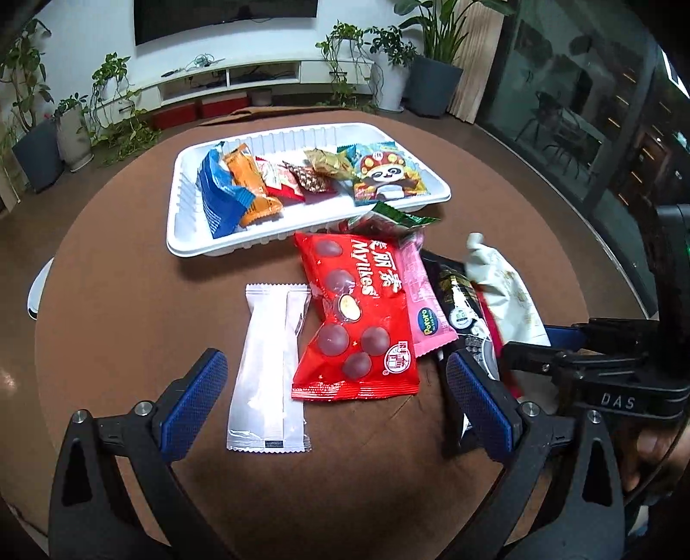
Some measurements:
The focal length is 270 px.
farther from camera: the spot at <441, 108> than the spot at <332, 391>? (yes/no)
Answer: Yes.
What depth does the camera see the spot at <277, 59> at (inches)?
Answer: 59.4in.
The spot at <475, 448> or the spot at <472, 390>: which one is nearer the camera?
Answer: The spot at <472, 390>.
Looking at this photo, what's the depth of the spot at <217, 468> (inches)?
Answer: 4.8in.
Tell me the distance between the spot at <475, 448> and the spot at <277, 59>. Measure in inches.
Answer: 92.7in.
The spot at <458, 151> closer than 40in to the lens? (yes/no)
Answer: Yes.
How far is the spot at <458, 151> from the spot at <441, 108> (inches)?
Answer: 85.5in.
